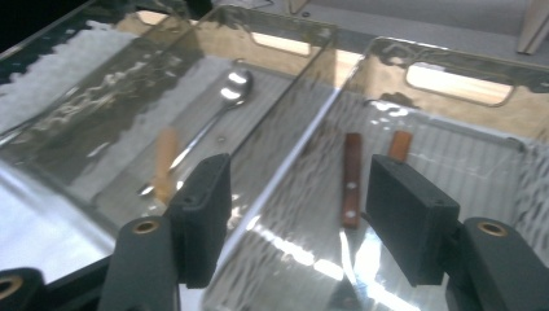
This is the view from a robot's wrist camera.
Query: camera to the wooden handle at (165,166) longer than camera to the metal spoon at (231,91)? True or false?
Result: False
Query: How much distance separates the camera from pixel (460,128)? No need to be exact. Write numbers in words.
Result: Twenty-eight centimetres
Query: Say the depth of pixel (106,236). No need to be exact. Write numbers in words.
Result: Twenty-six centimetres
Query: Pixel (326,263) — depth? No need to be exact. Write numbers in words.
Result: Twenty-two centimetres
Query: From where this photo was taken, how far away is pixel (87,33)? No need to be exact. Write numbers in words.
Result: Forty centimetres
